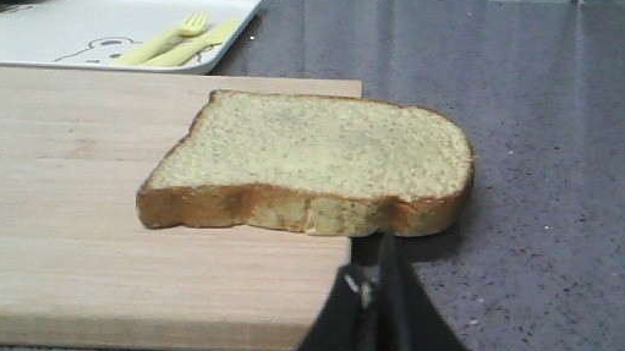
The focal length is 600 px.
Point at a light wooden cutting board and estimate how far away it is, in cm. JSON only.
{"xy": [76, 219], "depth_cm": 25.8}
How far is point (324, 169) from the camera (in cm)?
27.1
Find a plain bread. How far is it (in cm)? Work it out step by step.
Location: (321, 164)
Endpoints: (162, 157), (474, 171)
Size in pixels = √((474 − 162)² + (171 − 157)²) = 312 px
Real size ≈ 14.3 cm
Distance from the camera = focal length × real size / size in pixels = 600 × 14.3 / 312 = 27.5 cm
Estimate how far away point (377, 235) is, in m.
0.28
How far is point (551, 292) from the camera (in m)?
0.25
